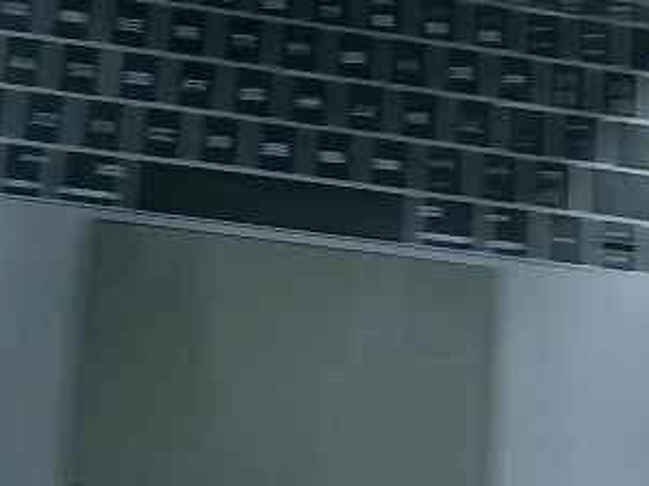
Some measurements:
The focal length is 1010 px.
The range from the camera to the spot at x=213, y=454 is 0.319 m.
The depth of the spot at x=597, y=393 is 0.332 m.
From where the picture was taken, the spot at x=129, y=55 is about 0.347 m away.
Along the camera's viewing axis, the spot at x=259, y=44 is 0.351 m out.
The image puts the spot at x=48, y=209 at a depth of 0.332 m.
